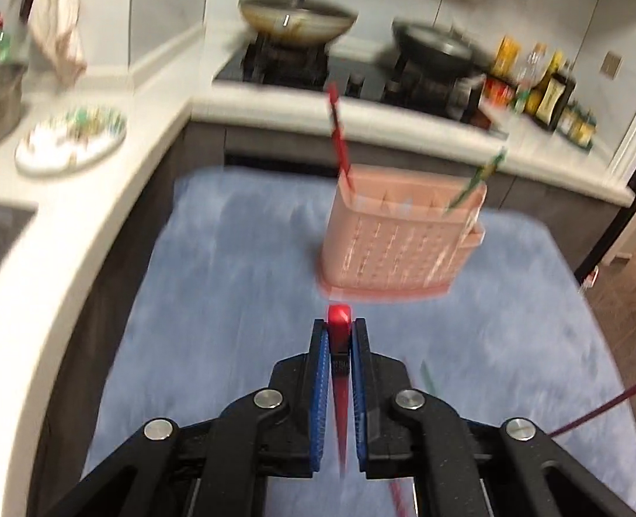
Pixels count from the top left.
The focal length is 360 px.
**Depth to the bright red chopstick at (339, 323), please. I need it in metres.**
Close to 0.120 meters.

**Depth to the surface at (598, 423), please. I need it in metres.**
Close to 0.346 meters.

**Depth to the surface at (574, 198), please. I need it in metres.**
Close to 0.848 meters.

**Depth to the surface at (577, 149), please. I need it in metres.**
Close to 0.975 meters.

**Depth to the surface at (173, 85), please. I need it in metres.**
Close to 0.676 meters.

**Depth to the surface at (280, 433), please. I need it in metres.**
Close to 0.075 meters.

**Estimate depth: the surface at (191, 419). I need it in metres.**
0.308 meters.

